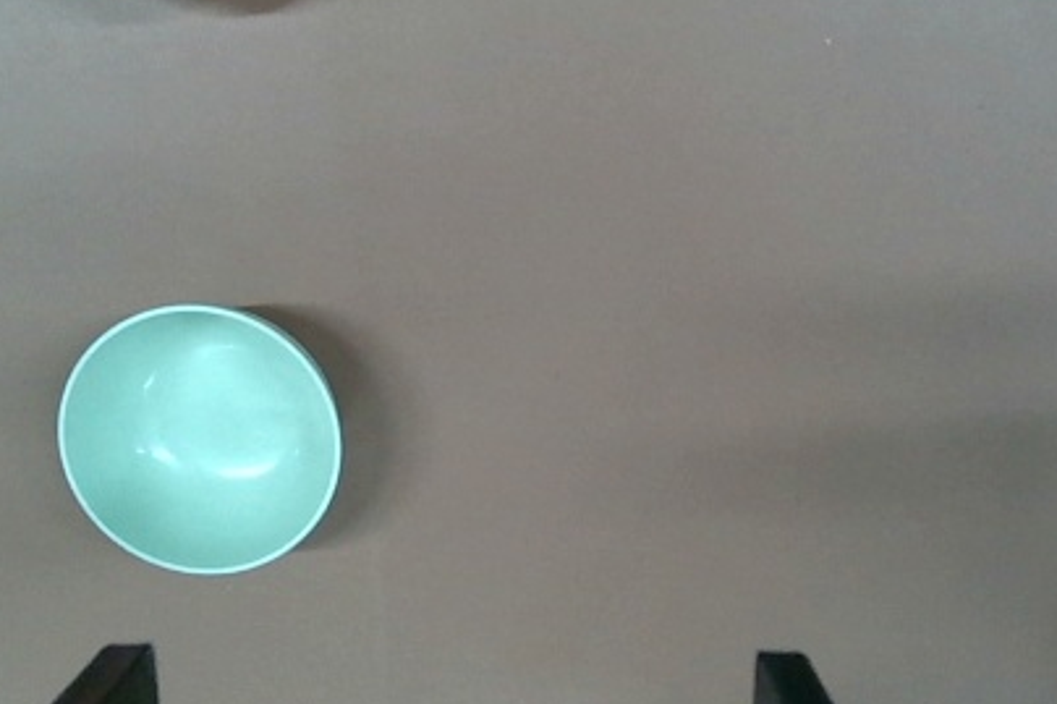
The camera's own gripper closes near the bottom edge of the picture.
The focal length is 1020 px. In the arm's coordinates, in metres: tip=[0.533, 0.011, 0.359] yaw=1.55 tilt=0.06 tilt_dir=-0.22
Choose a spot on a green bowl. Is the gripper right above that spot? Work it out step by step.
Green bowl: at (197, 417)
Where the gripper would land: (512, 297)
Error right in the image ≈ -0.166 m
Error up in the image ≈ -0.060 m
Image right, in the arm's axes = (cos(yaw), sin(yaw)) = (cos(1.55), sin(1.55)) = (0.021, 1.000)
Image up, in the arm's axes = (-sin(yaw), cos(yaw)) = (-1.000, 0.021)
Move = error right · image right + error up · image up = -0.166 · (0.021, 1.000) + (-0.060) · (-1.000, 0.021) = (0.057, -0.167) m
New position = tip + move = (0.533, 0.011) + (0.057, -0.167) = (0.590, -0.156) m
Distance to move = √(0.057² + (-0.167)²) = 0.176 m
Lined up (within 0.02 m)? 0.176 ≥ 0.02, so no
